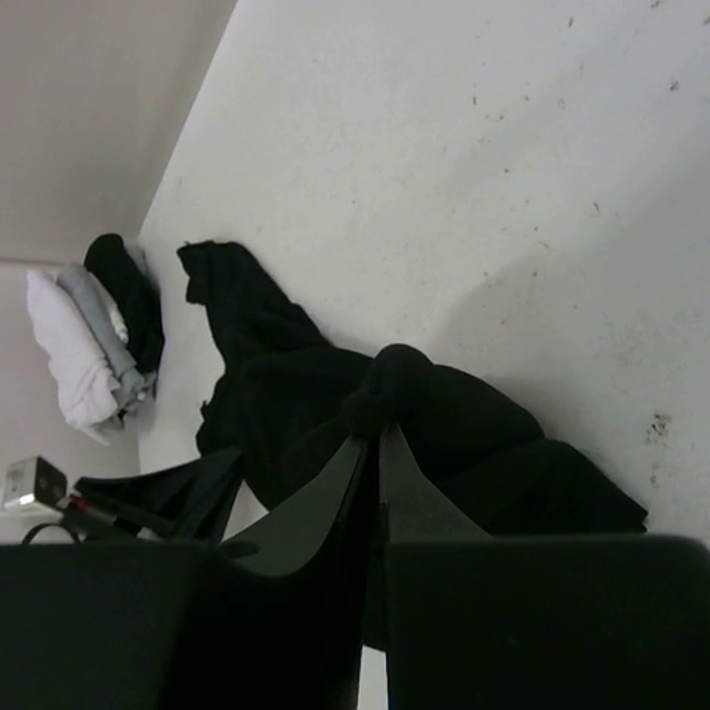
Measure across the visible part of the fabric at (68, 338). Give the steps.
Real size ≈ 17.9 cm
Edge pixels: (45, 273), (98, 423)
Size in pixels = √((98 - 45)² + (423 - 273)²) = 159 px
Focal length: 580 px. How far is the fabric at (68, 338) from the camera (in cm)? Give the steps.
Depth = focal length · real size / size in pixels = 580 · 17.9 / 159 = 65.3 cm
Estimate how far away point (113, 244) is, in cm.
70.9
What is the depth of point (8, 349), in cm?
79.7
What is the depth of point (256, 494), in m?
0.444
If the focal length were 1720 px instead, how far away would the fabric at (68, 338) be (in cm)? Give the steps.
Depth = focal length · real size / size in pixels = 1720 · 17.9 / 159 = 193.6 cm
